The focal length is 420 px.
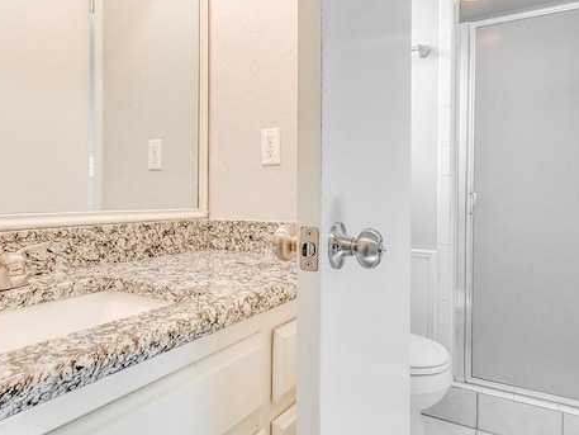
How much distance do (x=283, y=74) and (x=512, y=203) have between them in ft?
4.43

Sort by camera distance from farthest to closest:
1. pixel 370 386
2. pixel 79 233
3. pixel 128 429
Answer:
pixel 79 233 > pixel 370 386 > pixel 128 429

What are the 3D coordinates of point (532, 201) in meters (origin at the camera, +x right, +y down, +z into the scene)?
(1.12, -0.08, 2.01)

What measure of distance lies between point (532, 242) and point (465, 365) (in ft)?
2.12

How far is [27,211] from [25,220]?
25mm

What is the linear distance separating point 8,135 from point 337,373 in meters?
0.89

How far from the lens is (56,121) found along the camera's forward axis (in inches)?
41.3

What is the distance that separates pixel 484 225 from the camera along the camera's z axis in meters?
2.09

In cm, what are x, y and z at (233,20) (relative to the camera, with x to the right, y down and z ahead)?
(-19, -67, 139)

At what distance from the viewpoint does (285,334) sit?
2.85 ft

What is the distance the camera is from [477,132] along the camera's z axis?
2.06m

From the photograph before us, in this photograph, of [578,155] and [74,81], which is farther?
[578,155]

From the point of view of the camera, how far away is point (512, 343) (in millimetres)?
2063

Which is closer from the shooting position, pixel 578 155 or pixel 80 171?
pixel 80 171

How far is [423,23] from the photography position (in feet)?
5.99

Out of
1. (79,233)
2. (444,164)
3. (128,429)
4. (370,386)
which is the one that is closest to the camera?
(128,429)

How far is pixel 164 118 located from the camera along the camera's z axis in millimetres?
1342

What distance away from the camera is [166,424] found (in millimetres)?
594

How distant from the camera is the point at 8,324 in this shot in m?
0.75

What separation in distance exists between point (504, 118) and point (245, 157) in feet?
4.42

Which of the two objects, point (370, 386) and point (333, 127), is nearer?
point (333, 127)

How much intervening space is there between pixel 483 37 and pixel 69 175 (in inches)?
76.9

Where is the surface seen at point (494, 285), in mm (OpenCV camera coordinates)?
(975, 321, 2099)
